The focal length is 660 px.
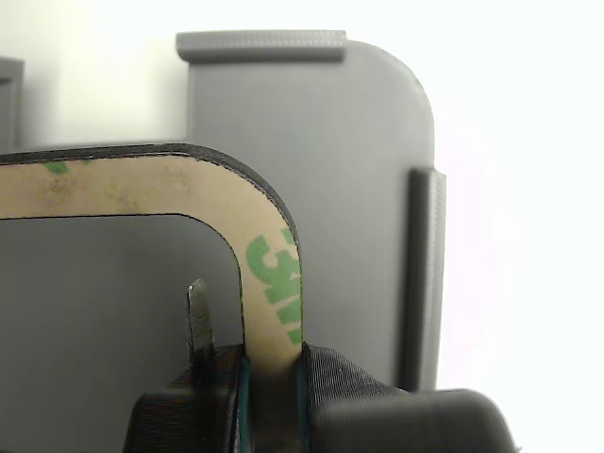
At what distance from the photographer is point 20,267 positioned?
0.753ft

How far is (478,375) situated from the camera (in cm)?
29.3

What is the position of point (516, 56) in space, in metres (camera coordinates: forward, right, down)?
(0.270, 0.092, -0.084)

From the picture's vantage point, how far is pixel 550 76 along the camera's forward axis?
271 millimetres

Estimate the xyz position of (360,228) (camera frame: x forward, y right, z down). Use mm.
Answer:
(224, 16, -4)

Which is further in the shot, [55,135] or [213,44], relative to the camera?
[55,135]

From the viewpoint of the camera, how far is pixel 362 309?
0.228 m

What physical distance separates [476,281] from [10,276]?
0.659 ft

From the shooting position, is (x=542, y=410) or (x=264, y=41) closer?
(x=264, y=41)

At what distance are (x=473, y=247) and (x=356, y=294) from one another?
81 mm

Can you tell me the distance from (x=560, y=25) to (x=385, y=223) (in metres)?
0.138

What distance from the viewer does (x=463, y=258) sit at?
0.934ft

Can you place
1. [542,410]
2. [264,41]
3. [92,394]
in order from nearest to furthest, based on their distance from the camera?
1. [264,41]
2. [92,394]
3. [542,410]

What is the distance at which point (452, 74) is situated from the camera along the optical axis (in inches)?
10.69

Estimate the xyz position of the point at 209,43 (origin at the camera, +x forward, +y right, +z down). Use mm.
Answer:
(199, -33, -64)

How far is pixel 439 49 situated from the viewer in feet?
0.885

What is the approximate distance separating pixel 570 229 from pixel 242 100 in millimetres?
163

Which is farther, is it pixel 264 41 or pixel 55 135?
pixel 55 135

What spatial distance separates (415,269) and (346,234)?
1.06 inches

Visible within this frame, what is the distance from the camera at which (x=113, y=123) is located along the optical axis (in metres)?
0.249

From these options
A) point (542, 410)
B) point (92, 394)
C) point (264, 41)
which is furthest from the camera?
point (542, 410)

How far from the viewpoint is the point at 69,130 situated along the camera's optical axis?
250 millimetres
